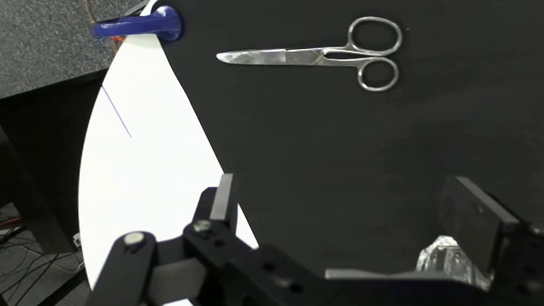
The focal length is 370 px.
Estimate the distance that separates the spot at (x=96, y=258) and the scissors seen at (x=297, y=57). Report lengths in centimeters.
around 45.5 centimeters
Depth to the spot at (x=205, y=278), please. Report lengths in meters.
around 0.111 meters
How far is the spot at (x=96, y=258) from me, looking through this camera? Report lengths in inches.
around 22.2 inches
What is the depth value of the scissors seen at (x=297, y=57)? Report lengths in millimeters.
around 296 millimeters
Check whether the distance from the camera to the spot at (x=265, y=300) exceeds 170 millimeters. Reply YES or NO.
NO
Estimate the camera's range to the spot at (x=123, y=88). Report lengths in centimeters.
around 39.6 centimeters
